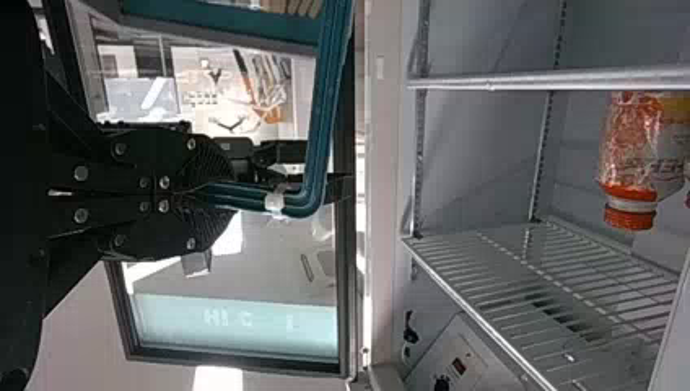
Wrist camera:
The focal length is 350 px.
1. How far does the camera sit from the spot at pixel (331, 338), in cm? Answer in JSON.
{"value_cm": 77.9}
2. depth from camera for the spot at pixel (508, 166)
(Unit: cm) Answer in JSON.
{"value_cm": 69.5}
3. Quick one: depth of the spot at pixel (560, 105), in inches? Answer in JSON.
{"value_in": 26.9}
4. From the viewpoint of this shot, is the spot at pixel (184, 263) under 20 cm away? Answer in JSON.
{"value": false}
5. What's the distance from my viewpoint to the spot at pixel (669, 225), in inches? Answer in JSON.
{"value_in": 20.3}
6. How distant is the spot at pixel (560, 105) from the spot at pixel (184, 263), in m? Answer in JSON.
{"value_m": 0.712}
